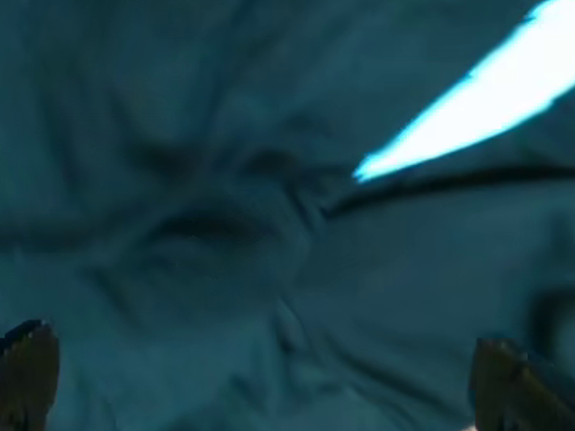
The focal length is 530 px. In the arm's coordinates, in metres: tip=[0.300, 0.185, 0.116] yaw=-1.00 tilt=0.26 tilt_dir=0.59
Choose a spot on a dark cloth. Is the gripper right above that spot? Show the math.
Dark cloth: pixel (100, 61)
Where the gripper would land: (267, 196)
Error right in the image ≈ -0.057 m
Error up in the image ≈ 0.050 m
Image right, in the arm's axes = (cos(yaw), sin(yaw)) = (cos(-1.00), sin(-1.00)) = (0.540, -0.841)
Image up, in the arm's axes = (-sin(yaw), cos(yaw)) = (0.841, 0.540)
Move = error right * image right + error up * image up = -0.057 * (0.540, -0.841) + 0.050 * (0.841, 0.540) = (0.011, 0.075) m
New position = tip + move = (0.300, 0.185) + (0.011, 0.075) = (0.311, 0.260) m
Length of the move = sqrt(0.011^2 + 0.075^2) = 0.076 m
Lined up (within 0.02 m)? 0.076 >= 0.02, so no
